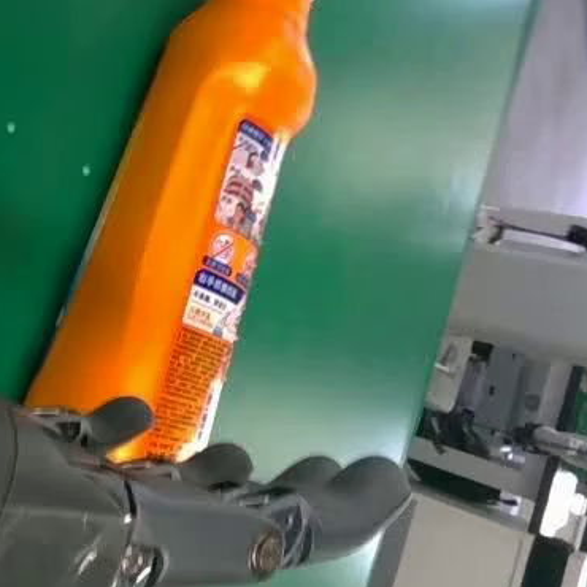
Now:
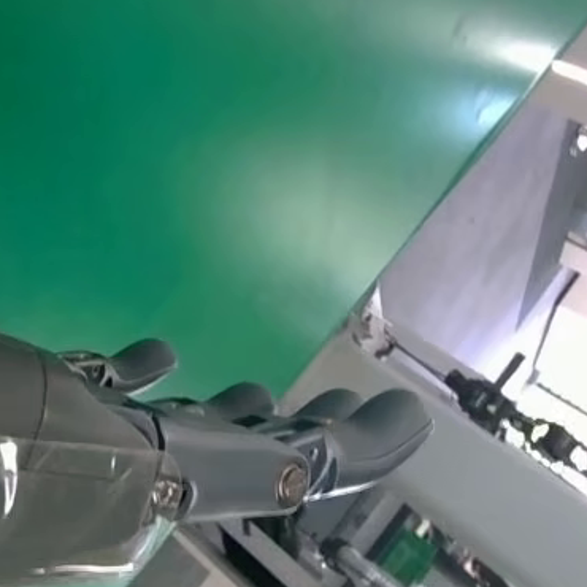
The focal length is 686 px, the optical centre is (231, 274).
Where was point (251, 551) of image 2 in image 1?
[445, 467]
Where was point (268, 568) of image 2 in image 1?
[467, 477]
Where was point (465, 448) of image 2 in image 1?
out of view
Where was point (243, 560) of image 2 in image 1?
[440, 479]
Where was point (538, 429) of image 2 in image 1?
out of view
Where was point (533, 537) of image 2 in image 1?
out of view
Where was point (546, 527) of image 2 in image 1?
out of view
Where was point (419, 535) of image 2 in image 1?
out of view
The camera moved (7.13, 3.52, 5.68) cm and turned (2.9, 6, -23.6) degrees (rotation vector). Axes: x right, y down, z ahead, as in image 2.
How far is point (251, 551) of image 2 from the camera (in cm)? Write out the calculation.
Same point in image 1: (445, 467)
Lens distortion: small
Without the rotation = (445, 467) rotated by (-2.9, -6, 23.6) degrees = (273, 555)
Disparity in x = 273 - 251 = 22 px
Pixels from centre = 273 - 231 = 42 px
Depth = (focal length × move right - pixels from centre × move ahead) / disparity = (686 × 7.13 - 42 × 5.68) / 22 = (4891.18 - 238.56) / 22 = 4652.62 / 22 = 211.5 cm
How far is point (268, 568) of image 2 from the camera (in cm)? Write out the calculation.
Same point in image 1: (467, 477)
Lens distortion: small
Without the rotation = (467, 477) rotated by (-2.9, -6, 23.6) degrees = (289, 573)
Disparity in x = 289 - 268 = 21 px
Pixels from centre = 289 - 231 = 58 px
Depth = (focal length × move right - pixels from centre × move ahead) / disparity = (686 × 7.13 - 58 × 5.68) / 21 = (4891.18 - 329.44) / 21 = 4561.74 / 21 = 217.2 cm
